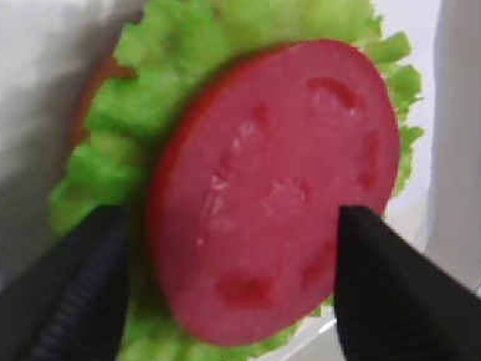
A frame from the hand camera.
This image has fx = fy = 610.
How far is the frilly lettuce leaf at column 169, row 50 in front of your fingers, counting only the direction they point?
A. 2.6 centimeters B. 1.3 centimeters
A
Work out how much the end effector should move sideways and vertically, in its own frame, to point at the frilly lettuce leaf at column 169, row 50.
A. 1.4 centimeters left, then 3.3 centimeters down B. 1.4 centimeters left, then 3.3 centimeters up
B
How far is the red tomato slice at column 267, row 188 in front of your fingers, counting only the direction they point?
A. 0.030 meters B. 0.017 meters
A
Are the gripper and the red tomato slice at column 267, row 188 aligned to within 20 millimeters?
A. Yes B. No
A
